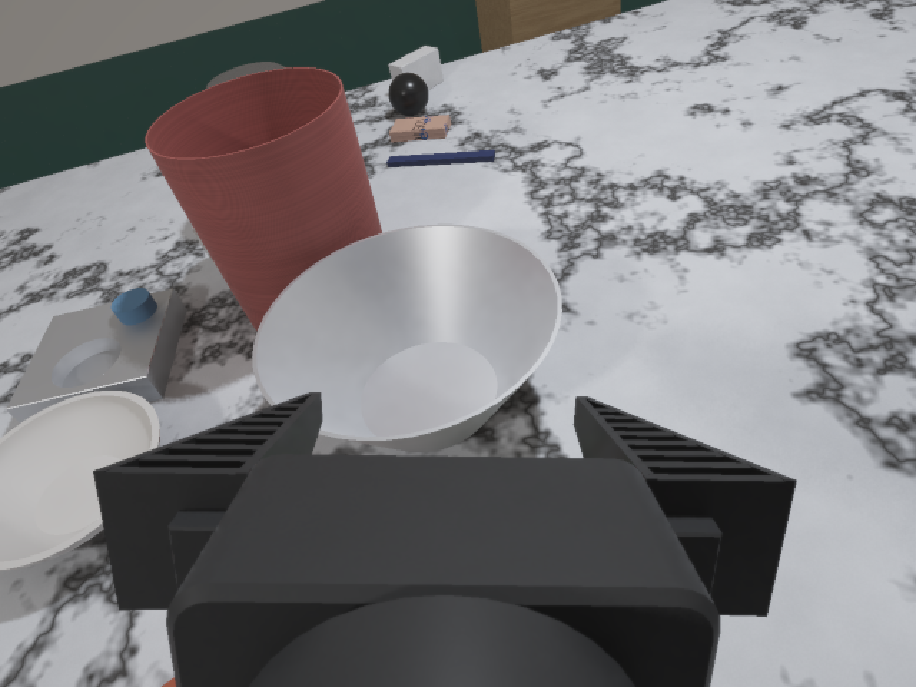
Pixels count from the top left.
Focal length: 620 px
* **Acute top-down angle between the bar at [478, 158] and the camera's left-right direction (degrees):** 11
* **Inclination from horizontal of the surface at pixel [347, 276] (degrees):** 59
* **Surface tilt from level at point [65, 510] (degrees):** 0
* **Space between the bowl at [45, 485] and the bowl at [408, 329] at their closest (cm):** 8
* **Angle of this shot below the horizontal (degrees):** 43
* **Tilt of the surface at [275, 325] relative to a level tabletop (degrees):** 59
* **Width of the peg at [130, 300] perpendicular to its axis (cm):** 3
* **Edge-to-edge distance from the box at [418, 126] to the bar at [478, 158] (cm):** 4
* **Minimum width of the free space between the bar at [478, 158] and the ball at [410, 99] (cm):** 8
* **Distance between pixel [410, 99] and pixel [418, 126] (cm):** 4
